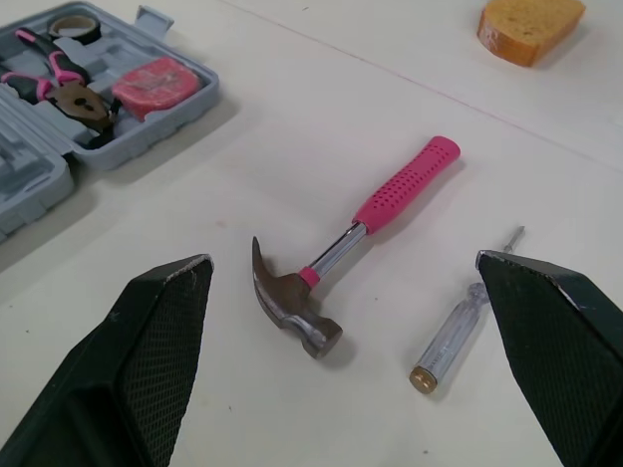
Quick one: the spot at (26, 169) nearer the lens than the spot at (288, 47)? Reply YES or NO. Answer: YES
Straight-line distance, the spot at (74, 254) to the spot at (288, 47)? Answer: My estimate is 25.5 cm.
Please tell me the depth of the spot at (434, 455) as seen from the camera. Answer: The camera is 17.0 cm from the spot at (434, 455).
